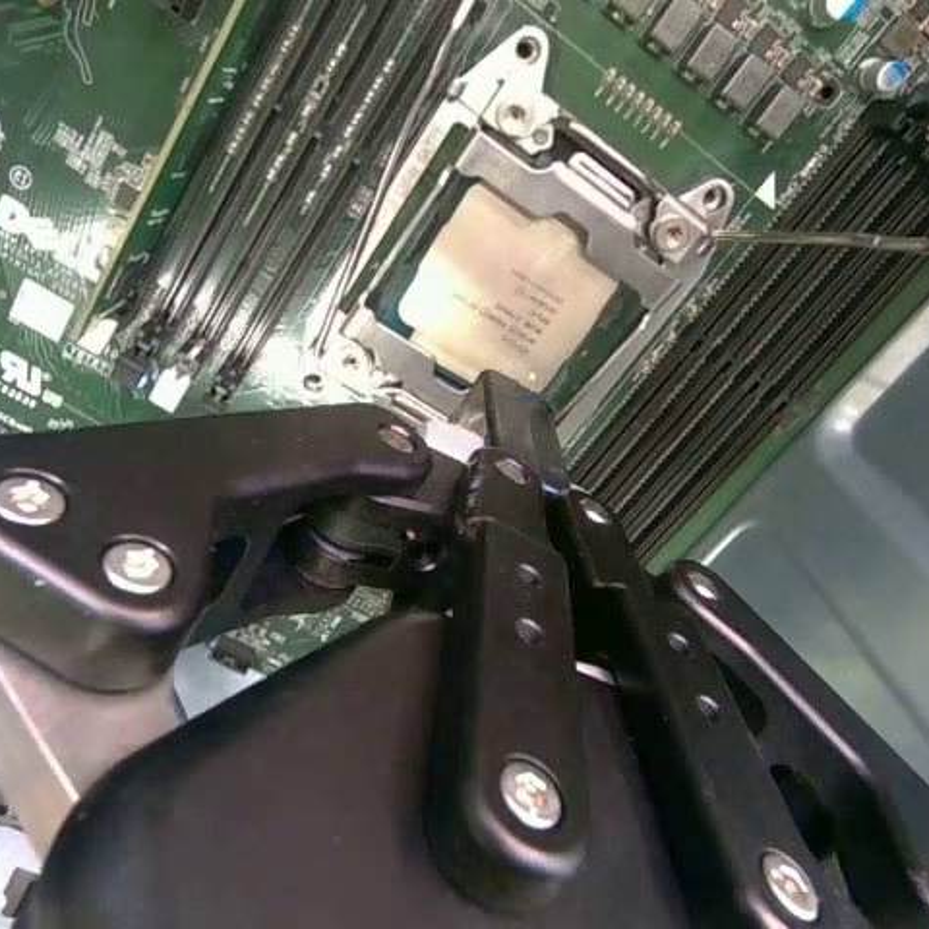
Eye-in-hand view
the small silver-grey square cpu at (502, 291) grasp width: 0.044 metres
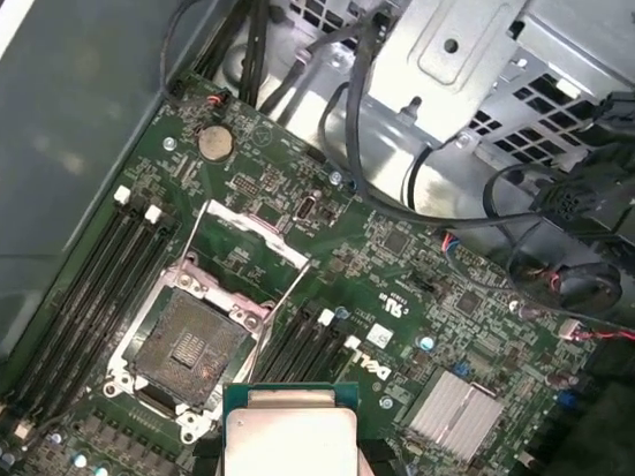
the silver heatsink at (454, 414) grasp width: 0.047 metres
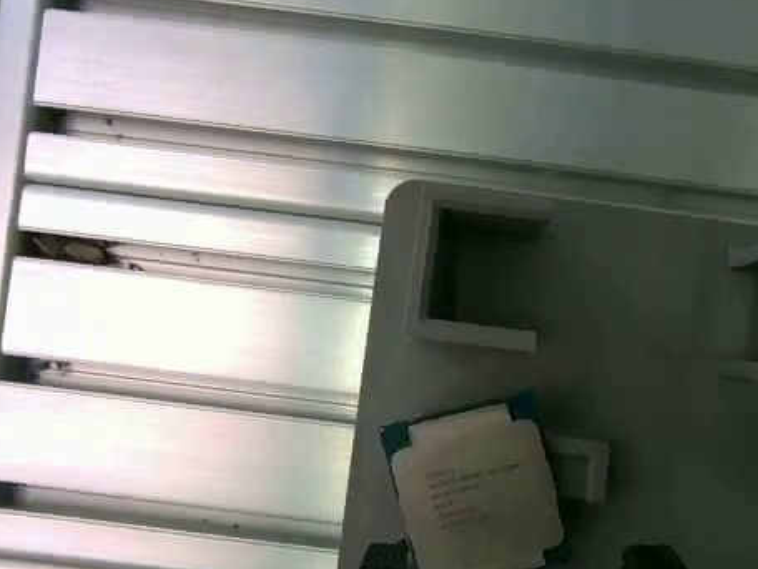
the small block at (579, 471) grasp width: 0.015 metres
